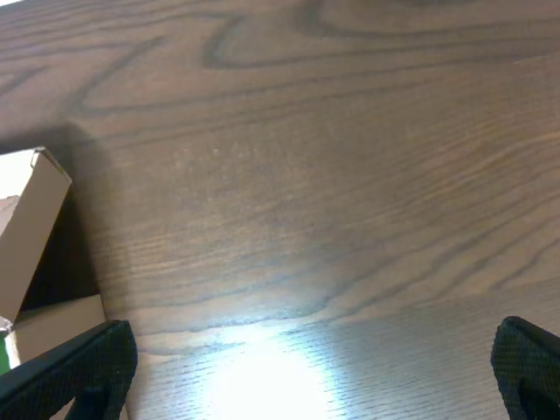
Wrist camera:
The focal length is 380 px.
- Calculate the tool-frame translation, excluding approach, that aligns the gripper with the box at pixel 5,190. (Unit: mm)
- Move 258 millimetres left and 46 millimetres down.
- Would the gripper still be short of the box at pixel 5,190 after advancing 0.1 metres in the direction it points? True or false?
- True
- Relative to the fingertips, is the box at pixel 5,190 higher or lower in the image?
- The box at pixel 5,190 is higher in the image.
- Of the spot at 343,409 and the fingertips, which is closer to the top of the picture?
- The fingertips are closer to the top edge than the spot at 343,409.
